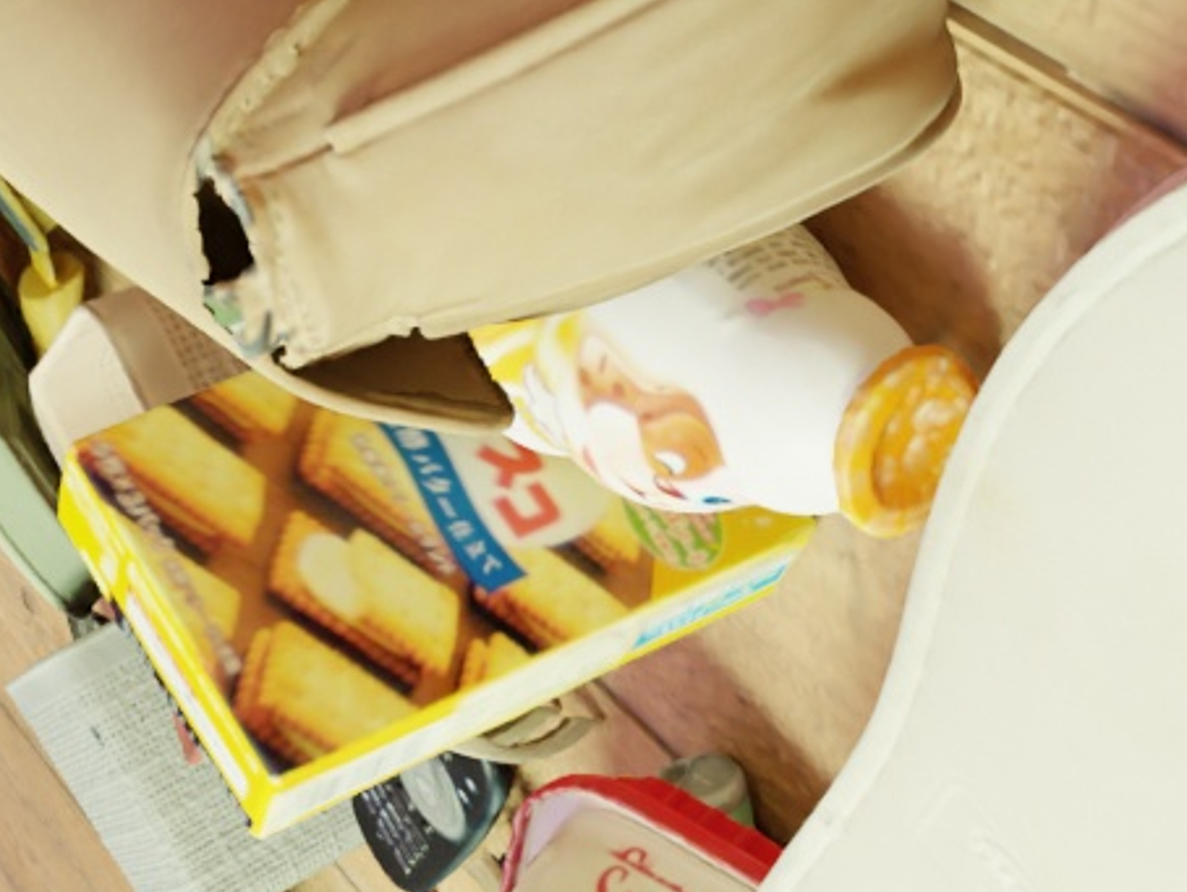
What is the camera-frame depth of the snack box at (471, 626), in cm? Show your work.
Opposite edges: (251, 831), (814, 525)
Real size parallel to the image plane: about 13.7 cm
Size in the image = sqrt((814 - 251)^2 + (831 - 525)^2) = 641 px
Focal length: about 2400 px
Depth = focal length * real size / size in the image = 2400 * 13.7 / 641 = 51.3 cm
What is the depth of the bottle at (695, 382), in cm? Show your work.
Opposite edges: (473, 337), (973, 398)
Real size parallel to the image plane: about 9.7 cm
Size in the image = sqrt((973 - 473)^2 + (398 - 337)^2) = 504 px
Depth = focal length * real size / size in the image = 2400 * 9.7 / 504 = 46.2 cm
